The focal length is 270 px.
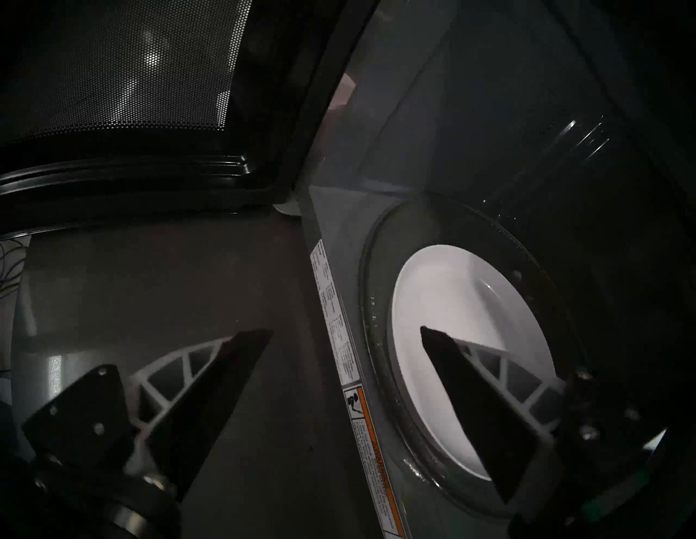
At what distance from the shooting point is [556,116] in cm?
25.0

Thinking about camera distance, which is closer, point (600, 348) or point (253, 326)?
point (253, 326)

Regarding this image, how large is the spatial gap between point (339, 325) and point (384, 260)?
66mm

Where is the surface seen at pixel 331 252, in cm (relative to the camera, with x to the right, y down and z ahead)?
(-1.1, -0.9, 21.7)

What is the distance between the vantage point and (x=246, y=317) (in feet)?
0.661

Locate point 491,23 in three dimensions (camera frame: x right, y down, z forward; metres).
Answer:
(0.102, -0.167, 0.146)

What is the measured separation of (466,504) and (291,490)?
115 millimetres

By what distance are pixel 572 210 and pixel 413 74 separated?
0.301 m

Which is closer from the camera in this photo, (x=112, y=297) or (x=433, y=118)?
(x=112, y=297)

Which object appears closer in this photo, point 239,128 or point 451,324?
point 239,128

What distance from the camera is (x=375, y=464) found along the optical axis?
6.12 inches

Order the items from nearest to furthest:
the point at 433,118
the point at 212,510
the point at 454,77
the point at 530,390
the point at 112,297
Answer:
1. the point at 530,390
2. the point at 212,510
3. the point at 112,297
4. the point at 454,77
5. the point at 433,118

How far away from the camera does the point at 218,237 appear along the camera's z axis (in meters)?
0.226

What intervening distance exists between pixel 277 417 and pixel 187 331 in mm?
88

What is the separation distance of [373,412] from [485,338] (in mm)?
120

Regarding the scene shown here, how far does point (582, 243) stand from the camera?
309mm

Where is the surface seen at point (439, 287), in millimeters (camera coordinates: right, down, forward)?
(82, 20, 225)

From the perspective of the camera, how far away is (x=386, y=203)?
0.889 feet

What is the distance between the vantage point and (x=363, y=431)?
0.167 metres

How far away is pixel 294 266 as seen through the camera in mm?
243

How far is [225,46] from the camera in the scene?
0.134 metres

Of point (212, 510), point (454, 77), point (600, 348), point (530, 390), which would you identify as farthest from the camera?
point (600, 348)

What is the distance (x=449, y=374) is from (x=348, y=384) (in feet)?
0.352
